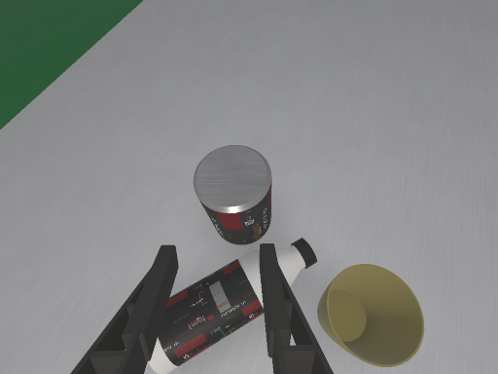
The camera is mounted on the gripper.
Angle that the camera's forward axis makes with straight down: 29°
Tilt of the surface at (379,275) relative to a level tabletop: 87°
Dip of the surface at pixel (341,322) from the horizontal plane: 0°
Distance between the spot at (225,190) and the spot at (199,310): 4.3 inches
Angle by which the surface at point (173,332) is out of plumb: 79°
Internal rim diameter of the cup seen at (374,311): 2.6 inches
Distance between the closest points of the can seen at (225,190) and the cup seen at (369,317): 3.3 inches
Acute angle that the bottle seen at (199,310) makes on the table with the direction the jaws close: 27°
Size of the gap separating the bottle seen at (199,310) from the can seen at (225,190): 0.6 inches
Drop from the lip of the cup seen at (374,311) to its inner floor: 3.6 inches
